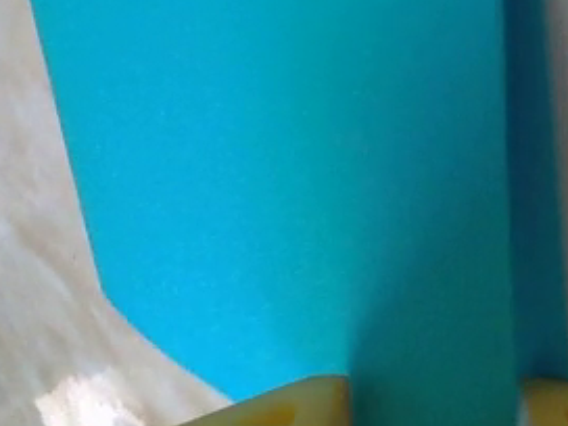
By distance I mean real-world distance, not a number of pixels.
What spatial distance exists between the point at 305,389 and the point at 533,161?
0.034 meters

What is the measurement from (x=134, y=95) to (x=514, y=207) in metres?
0.068

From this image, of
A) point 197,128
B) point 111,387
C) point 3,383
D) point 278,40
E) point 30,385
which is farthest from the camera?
point 3,383

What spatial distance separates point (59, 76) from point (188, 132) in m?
0.039

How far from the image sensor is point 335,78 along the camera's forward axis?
0.294 feet

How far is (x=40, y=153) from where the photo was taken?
0.174m

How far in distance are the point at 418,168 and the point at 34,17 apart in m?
0.089

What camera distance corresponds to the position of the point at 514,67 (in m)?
0.073

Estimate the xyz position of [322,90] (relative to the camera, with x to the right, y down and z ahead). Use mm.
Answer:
(4, -14, 92)

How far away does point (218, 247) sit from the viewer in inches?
4.96

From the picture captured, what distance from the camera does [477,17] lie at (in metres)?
0.071

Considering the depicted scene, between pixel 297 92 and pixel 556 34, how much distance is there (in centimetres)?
3.6

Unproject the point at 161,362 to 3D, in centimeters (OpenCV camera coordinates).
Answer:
(-2.3, 2.9, 17.3)

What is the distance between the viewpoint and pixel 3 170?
0.197m

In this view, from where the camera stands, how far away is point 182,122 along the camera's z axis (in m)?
0.120

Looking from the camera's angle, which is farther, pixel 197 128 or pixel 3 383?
pixel 3 383

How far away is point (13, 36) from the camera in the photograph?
0.159 meters

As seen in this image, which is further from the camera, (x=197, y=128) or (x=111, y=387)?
(x=111, y=387)

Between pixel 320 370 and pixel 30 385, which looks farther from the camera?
pixel 30 385

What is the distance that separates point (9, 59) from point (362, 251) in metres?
0.098

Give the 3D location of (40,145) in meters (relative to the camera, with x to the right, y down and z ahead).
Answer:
(-0.047, -0.014, 0.172)

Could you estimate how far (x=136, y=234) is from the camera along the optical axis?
5.85 inches

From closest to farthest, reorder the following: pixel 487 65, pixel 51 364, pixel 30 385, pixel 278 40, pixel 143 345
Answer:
pixel 487 65, pixel 278 40, pixel 143 345, pixel 51 364, pixel 30 385
